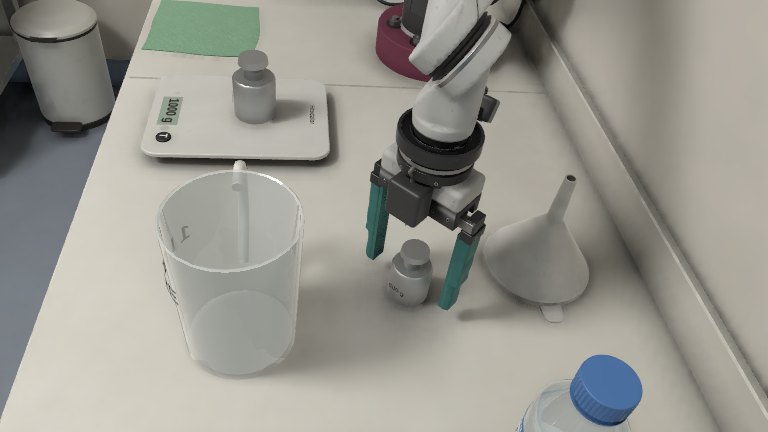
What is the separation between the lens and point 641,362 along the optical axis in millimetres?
592

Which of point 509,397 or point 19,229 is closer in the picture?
point 509,397

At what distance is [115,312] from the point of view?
0.568 meters

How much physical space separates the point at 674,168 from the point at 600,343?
0.199 metres

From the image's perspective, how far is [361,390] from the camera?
21.18 inches

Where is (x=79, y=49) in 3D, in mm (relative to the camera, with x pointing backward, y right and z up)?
(-1952, -969, 530)

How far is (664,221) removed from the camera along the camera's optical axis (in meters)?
0.653

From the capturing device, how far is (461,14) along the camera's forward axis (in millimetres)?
400

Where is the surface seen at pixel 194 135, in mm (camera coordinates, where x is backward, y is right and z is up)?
(-735, -227, 96)

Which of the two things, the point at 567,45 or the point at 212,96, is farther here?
the point at 567,45

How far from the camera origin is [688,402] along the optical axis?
56.6 cm

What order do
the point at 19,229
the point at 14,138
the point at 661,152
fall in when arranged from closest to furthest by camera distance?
the point at 661,152, the point at 19,229, the point at 14,138

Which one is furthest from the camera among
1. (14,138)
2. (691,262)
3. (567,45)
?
(14,138)

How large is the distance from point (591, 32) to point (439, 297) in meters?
0.439

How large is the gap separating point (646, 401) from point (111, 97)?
2096mm

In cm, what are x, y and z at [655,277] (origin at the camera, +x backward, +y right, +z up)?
(-64.8, 28.7, -6.5)

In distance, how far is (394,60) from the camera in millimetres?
909

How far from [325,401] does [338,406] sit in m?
0.012

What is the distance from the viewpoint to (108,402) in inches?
19.89

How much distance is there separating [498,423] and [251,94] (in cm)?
45.9

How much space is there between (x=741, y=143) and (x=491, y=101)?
225 millimetres

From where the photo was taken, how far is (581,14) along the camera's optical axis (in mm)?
844
